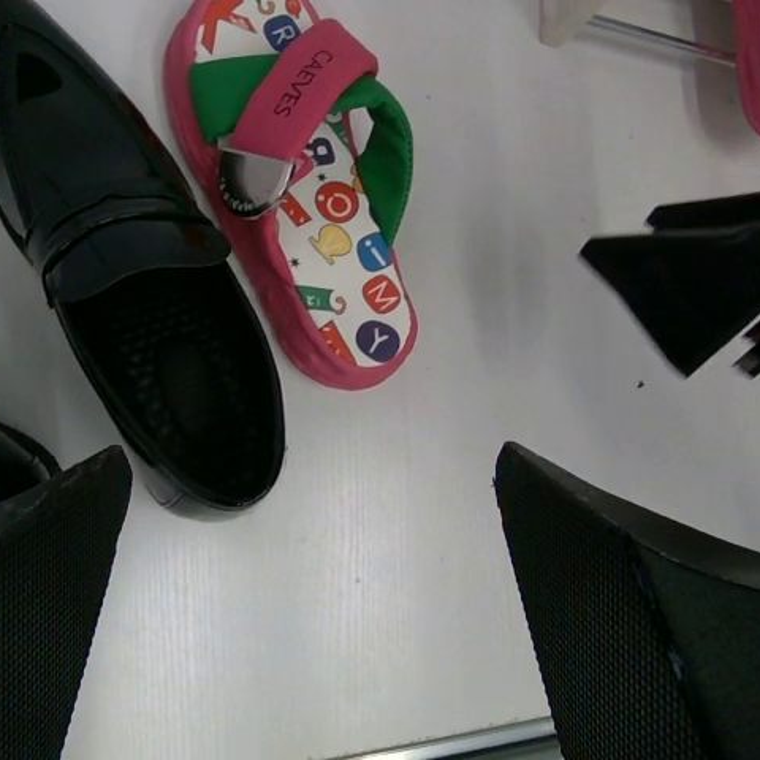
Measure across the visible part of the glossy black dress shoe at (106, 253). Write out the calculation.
Physical span ≈ 8.3 cm
Edges: (42, 288), (194, 206)
Span in the image = √((194 - 42)² + (288 - 206)²) = 173 px
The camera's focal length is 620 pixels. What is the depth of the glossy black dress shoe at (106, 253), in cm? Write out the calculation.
Depth = focal length × physical span / span in the image = 620 × 8.3 / 173 = 29.7 cm
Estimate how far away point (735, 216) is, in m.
0.313
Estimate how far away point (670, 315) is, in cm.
28.2
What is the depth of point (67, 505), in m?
0.112
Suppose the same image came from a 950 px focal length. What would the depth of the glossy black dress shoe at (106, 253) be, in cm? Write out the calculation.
Depth = focal length × physical span / span in the image = 950 × 8.3 / 173 = 45.6 cm
